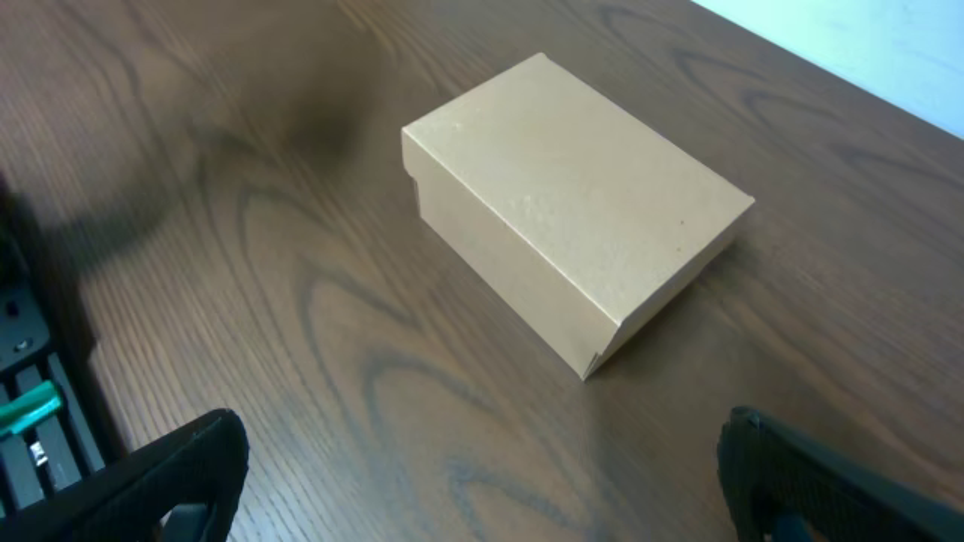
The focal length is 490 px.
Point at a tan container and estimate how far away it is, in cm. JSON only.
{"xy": [580, 211], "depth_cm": 29.6}
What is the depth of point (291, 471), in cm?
31.6
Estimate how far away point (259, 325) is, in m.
0.370
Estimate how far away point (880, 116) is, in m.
0.490
